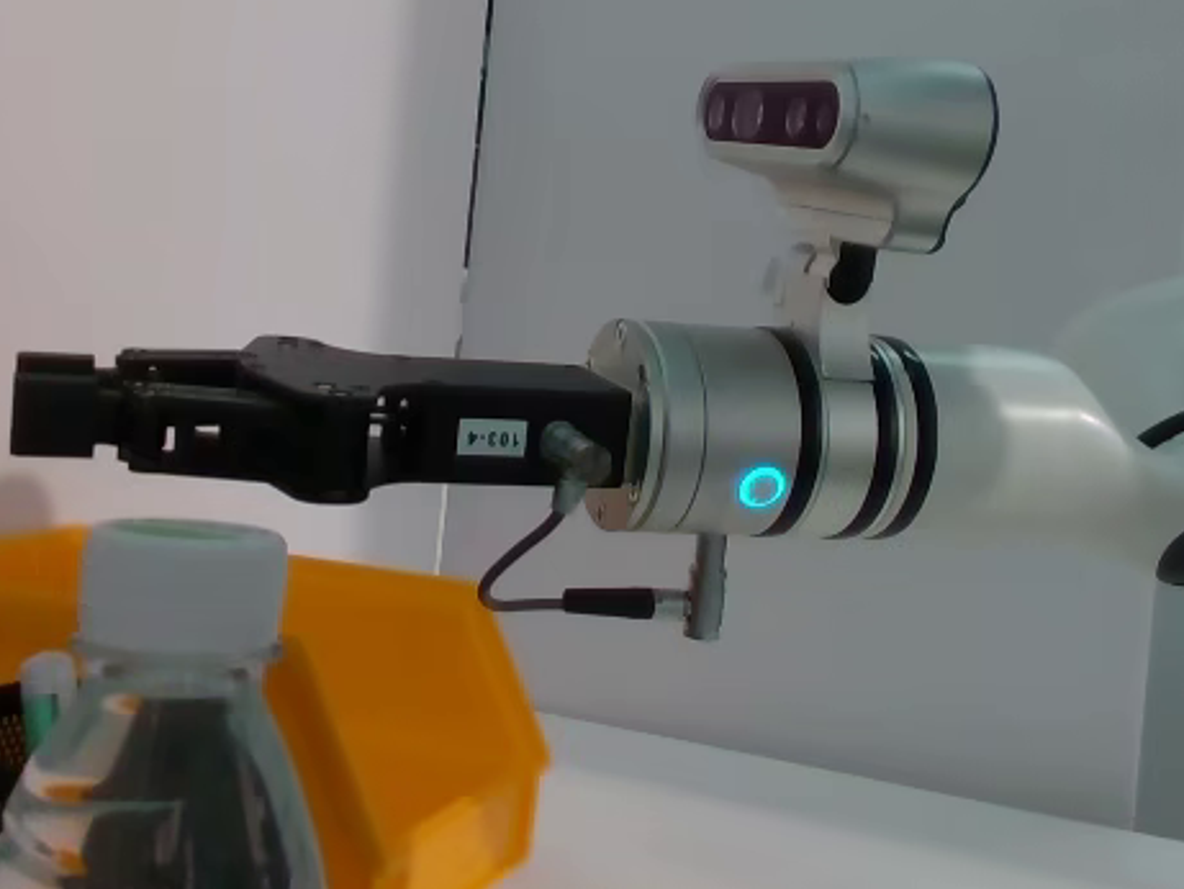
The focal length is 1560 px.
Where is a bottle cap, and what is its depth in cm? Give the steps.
Location: (170, 587)
Edge pixels: (83, 587), (283, 587)
Span in the image = 283 - 83 = 200 px
Physical span ≈ 2.9 cm
Depth = focal length * physical span / span in the image = 1560 * 2.9 / 200 = 22.6 cm
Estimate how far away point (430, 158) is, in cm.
91.1
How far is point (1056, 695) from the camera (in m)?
0.840
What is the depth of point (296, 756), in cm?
46.7
